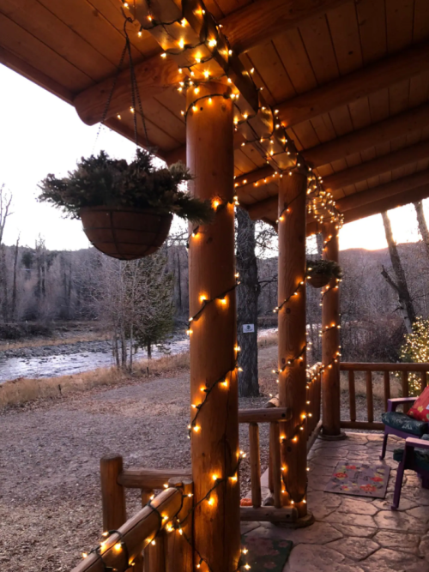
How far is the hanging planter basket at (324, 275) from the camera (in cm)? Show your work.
Edges: (306, 273), (342, 273)
Real size ≈ 29.1 cm
Size in pixels = 342 - 306 = 36 px
Focal length ≈ 450 px
Distance from the camera = focal length · real size / size in pixels = 450 · 29.1 / 36 = 363.8 cm
